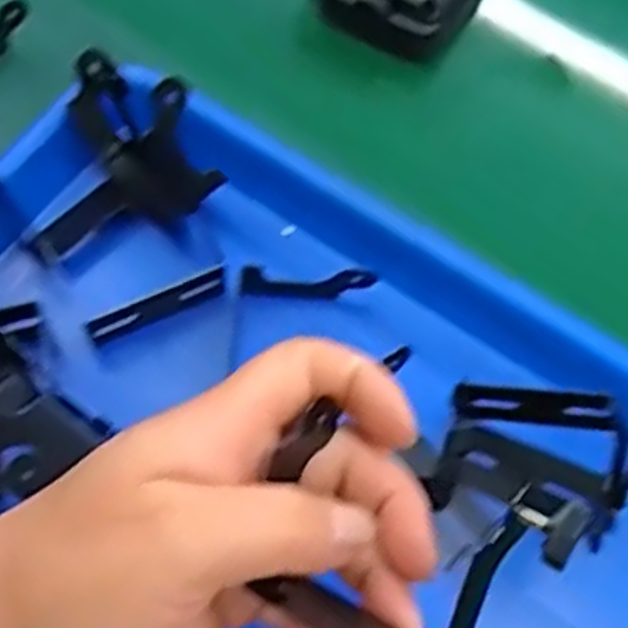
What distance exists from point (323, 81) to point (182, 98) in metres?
0.170

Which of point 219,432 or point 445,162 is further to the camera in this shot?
point 445,162

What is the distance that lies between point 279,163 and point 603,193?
0.200m

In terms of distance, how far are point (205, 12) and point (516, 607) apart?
0.564 metres

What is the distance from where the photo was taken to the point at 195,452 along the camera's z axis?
0.250 meters

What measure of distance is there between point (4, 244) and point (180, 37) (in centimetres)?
41.6

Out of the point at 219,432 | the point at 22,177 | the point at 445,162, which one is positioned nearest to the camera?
the point at 219,432

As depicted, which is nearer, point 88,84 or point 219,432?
point 219,432

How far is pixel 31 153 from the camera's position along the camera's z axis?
0.403 metres

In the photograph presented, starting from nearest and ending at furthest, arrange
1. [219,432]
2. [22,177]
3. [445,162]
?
[219,432] → [22,177] → [445,162]

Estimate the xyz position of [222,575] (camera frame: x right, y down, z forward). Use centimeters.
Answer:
(-2.2, 6.2, 23.7)

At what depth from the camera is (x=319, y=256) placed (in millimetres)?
422

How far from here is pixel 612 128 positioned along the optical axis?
1.637ft

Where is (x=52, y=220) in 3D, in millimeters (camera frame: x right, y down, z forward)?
(-113, -41, 420)

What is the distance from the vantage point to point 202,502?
0.235 metres

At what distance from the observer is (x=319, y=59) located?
1.663 ft

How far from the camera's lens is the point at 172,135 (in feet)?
1.208

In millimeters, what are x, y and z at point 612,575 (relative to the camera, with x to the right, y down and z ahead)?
(109, 95, 363)

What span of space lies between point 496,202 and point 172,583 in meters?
0.336

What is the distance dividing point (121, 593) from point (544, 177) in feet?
1.146

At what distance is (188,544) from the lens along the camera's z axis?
0.758 feet

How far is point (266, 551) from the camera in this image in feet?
0.789

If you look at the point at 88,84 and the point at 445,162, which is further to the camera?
the point at 445,162
